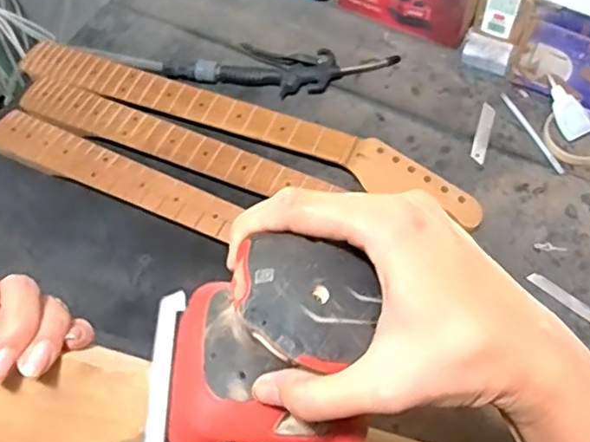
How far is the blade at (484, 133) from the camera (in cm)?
78.6
